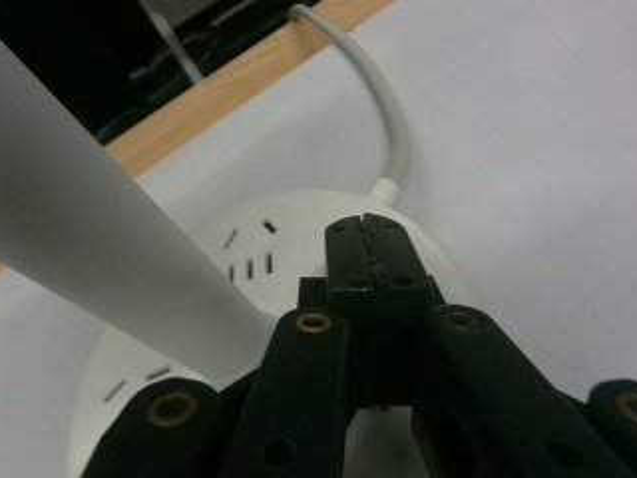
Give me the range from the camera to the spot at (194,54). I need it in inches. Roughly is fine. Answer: approximately 62 in
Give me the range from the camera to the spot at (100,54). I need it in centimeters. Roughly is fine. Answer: approximately 140 cm
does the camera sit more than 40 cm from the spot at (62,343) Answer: no
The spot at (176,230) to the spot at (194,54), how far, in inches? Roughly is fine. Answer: approximately 67 in
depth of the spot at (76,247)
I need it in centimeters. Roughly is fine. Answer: approximately 6 cm
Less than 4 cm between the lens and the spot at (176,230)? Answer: no
